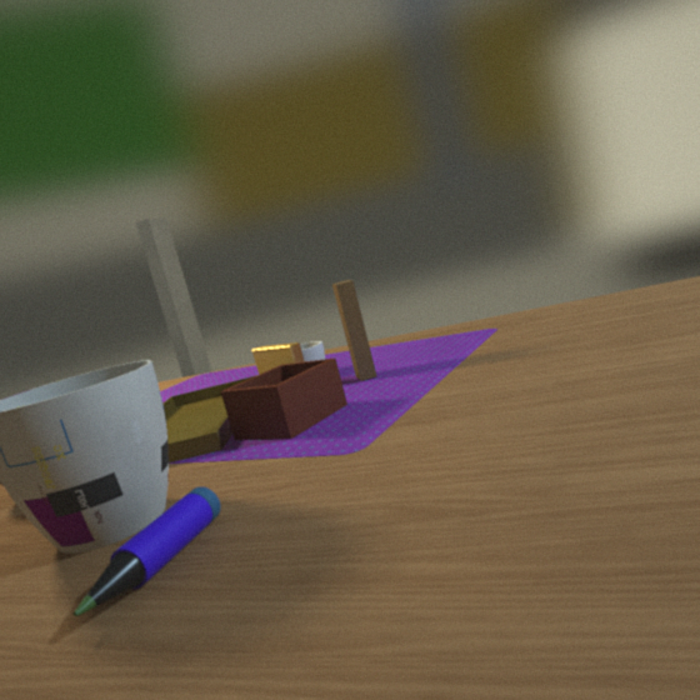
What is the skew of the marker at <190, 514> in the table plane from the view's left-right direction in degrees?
71
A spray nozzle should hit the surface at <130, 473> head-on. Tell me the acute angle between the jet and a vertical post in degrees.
76
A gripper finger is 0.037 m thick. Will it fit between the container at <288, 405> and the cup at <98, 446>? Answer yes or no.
Yes.
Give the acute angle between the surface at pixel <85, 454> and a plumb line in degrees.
7
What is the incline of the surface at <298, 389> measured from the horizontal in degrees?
90
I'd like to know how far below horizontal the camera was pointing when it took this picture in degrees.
9
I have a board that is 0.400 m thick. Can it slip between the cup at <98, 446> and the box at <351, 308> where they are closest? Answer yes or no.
No.
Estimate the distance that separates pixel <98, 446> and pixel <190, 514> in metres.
0.057
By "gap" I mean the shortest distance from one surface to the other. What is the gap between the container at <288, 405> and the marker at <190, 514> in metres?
0.111
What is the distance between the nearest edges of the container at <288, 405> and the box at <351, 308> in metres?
0.063
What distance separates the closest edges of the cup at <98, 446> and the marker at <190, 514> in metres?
0.024
